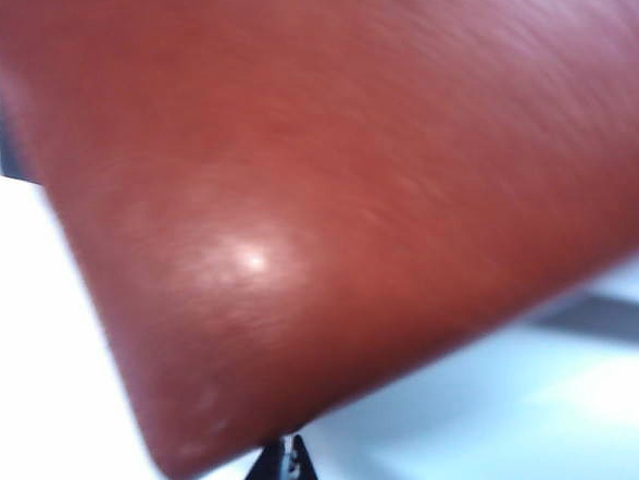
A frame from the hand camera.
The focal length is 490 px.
[request] What depth would a depth sensor at the camera report for the spot at (x=141, y=395)? Measure in centimeters. Answer in JSON.
[reply] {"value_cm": 12.7}
[request] How much distance separates the camera from the spot at (x=16, y=82)? Measure in centimeters. Answer in JSON.
[reply] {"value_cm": 15.2}
[request] Give an estimate of the distance between the spot at (x=253, y=280) and the spot at (x=408, y=439). Measure in centimeters. Answer in JSON.
[reply] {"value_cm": 5.4}
[request] what is distance of the spot at (x=389, y=451) to the camera
Measure in centimeters. Answer in JSON.
[reply] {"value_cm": 12.4}
[request] Camera-to-spot at (x=308, y=280) range? Measure in centimeters. Answer in JSON.
[reply] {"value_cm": 11.4}
[request] Is the spot at (x=408, y=439) nearer than 20 centimeters to the camera or not? Answer in JSON.
[reply] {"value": true}
